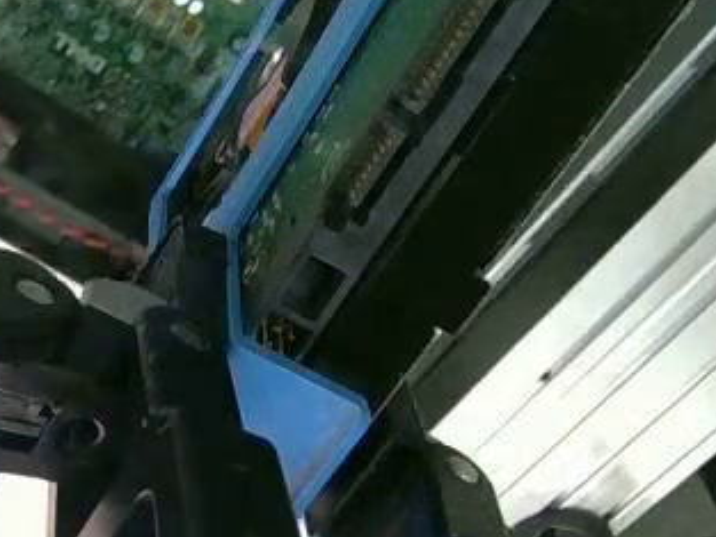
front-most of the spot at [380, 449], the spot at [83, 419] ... the spot at [83, 419]
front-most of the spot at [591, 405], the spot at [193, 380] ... the spot at [193, 380]
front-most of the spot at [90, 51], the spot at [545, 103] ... the spot at [545, 103]
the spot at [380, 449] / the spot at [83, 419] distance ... 5 cm
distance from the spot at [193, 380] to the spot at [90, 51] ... 37 cm
